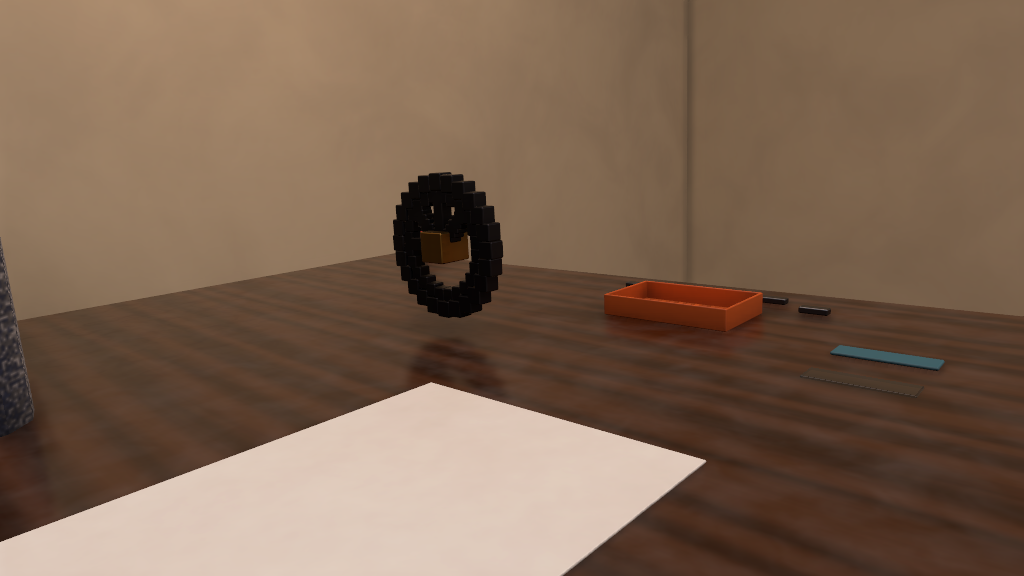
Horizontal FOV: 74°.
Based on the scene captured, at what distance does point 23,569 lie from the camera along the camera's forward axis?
358 mm

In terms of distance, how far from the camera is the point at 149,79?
1.264 m

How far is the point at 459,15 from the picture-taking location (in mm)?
1814

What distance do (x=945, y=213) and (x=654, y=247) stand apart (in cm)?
97.7

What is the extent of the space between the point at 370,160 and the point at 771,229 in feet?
5.482

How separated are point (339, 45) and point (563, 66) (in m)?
0.836

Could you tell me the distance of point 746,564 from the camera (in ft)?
1.105

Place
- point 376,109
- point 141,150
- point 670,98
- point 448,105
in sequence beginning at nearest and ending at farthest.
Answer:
point 141,150 < point 376,109 < point 448,105 < point 670,98

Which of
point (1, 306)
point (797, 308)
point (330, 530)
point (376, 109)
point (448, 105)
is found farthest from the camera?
point (448, 105)

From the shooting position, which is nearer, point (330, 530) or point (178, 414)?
point (330, 530)

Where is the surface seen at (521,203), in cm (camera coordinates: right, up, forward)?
(2.9, 25.7, 207.4)

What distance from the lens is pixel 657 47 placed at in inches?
100.88

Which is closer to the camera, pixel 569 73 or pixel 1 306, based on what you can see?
pixel 1 306

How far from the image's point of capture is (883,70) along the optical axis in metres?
2.286

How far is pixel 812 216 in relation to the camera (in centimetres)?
252.4

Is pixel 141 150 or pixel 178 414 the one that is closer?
pixel 178 414

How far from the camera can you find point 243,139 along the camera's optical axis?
1408mm

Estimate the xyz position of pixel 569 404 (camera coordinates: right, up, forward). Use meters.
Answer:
(0.047, -0.095, 0.558)

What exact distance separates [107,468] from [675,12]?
8.623 feet

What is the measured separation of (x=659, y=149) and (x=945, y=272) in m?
1.067

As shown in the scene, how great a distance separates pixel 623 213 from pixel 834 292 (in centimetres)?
83.6

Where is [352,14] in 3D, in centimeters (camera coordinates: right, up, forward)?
(-36.8, 63.1, 157.1)

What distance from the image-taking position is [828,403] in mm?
534
